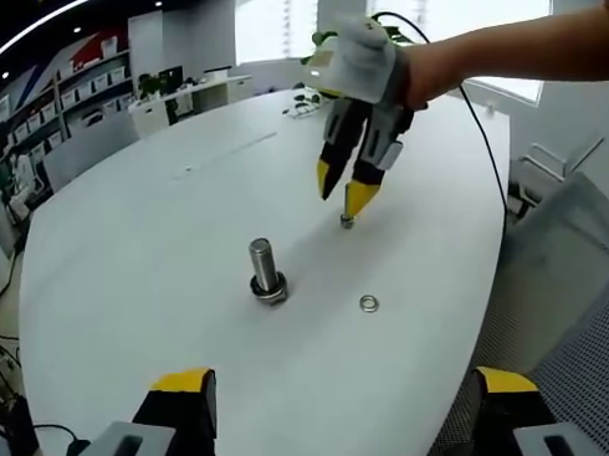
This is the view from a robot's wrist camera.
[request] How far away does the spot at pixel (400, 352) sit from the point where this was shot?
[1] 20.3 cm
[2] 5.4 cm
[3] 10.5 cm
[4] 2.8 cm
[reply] 1
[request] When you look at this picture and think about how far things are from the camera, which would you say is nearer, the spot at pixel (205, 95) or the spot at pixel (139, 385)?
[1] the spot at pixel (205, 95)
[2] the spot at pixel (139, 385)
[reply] 2
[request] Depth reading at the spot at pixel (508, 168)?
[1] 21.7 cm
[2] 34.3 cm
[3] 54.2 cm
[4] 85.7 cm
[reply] 3
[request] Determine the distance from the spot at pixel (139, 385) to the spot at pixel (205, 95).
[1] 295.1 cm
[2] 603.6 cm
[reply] 1
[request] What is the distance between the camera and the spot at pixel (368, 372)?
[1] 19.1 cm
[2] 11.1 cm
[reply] 1
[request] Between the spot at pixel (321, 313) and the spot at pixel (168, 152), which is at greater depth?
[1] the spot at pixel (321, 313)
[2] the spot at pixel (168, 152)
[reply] 2
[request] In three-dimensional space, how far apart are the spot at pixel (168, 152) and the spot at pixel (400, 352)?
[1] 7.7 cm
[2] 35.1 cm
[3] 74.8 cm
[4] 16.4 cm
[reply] 3
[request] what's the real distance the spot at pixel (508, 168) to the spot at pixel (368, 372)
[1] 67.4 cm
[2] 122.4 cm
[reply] 1
